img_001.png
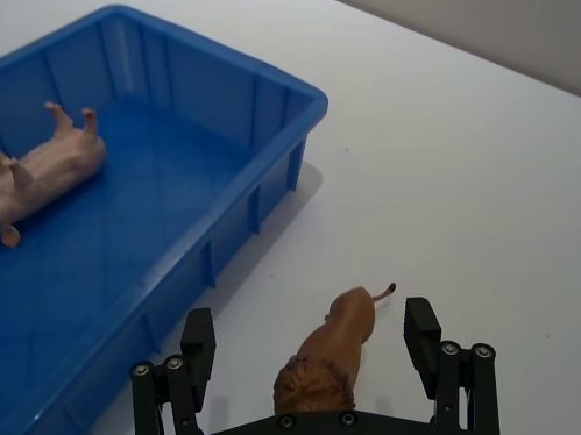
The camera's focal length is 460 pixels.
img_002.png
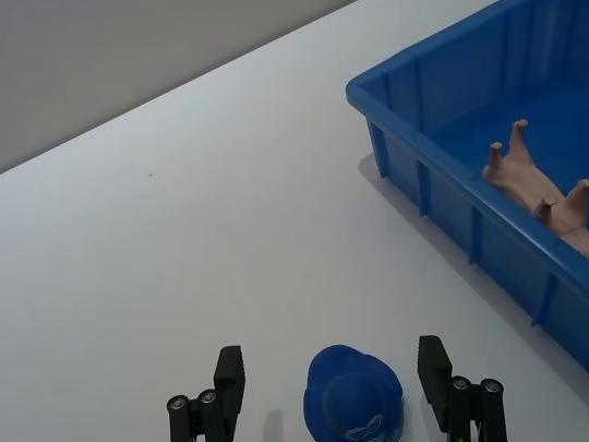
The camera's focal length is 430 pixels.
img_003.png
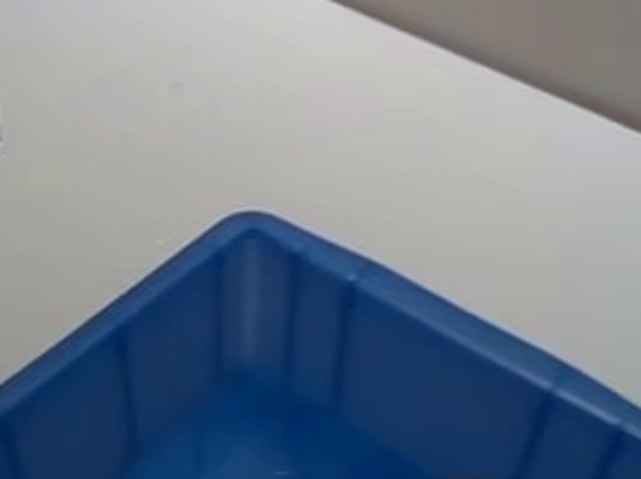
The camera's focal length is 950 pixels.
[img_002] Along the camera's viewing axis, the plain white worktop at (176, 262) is three hundred twelve millimetres out.
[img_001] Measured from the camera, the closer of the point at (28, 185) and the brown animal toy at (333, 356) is the brown animal toy at (333, 356).
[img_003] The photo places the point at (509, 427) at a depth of three hundred four millimetres.
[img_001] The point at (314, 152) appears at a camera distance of three hundred fifty-two millimetres.
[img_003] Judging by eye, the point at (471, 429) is three hundred sixteen millimetres from the camera.
